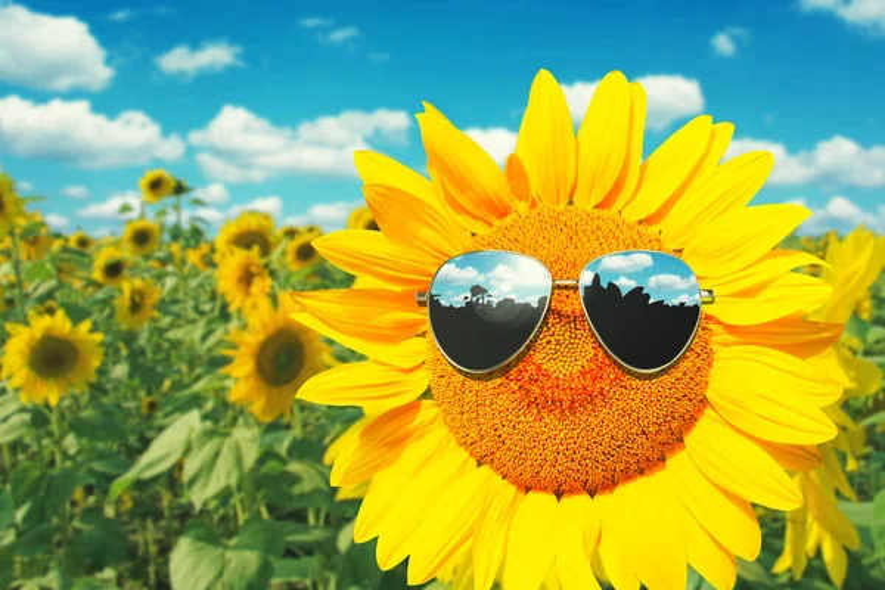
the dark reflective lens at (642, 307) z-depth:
21 in
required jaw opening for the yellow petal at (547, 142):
1 in
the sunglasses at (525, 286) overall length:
5 in
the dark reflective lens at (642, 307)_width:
2 in
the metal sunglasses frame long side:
6 in
